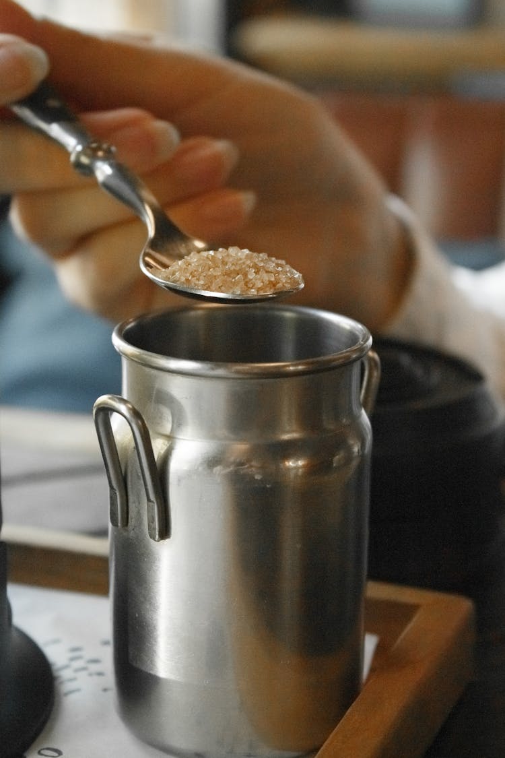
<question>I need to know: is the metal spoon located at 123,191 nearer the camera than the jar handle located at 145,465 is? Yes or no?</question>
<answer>No.</answer>
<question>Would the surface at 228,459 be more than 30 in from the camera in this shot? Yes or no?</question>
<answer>No.</answer>
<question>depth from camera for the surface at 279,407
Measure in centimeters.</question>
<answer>Approximately 30.0 cm.</answer>
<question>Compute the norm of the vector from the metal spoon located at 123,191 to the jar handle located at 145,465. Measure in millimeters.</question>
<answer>Approximately 101 mm.</answer>
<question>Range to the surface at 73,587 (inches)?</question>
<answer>Approximately 15.2 in.</answer>
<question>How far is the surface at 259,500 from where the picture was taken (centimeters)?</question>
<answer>Approximately 29.9 cm.</answer>
